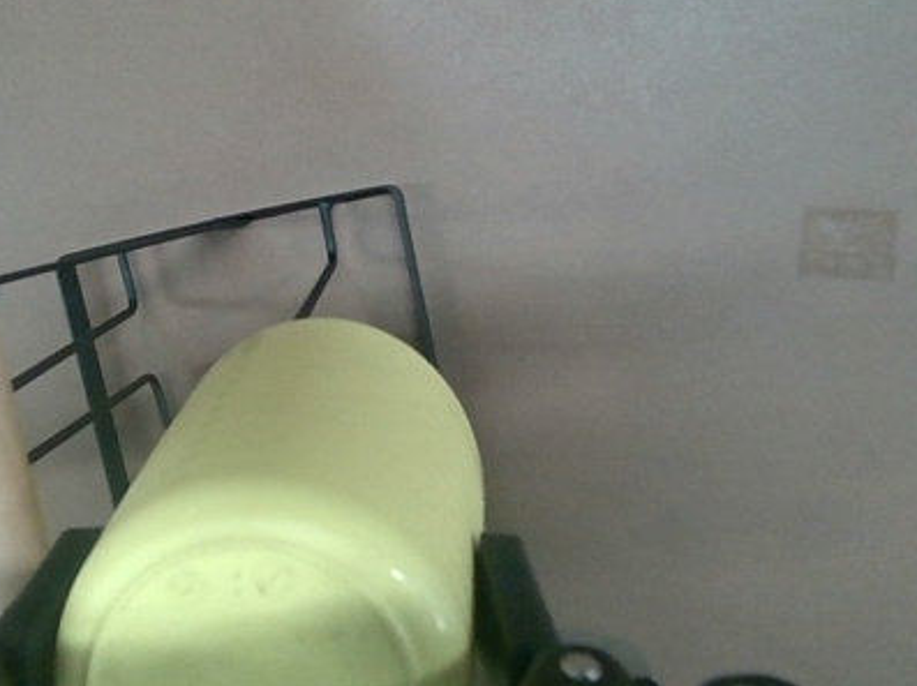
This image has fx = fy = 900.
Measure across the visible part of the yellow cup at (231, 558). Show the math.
Physical span ≈ 5.6 cm
Endpoints: (88, 558), (470, 558)
Span in the image = 470 - 88 = 382 px
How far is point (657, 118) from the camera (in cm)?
30.0
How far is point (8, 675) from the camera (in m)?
0.115
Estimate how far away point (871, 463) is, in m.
0.298
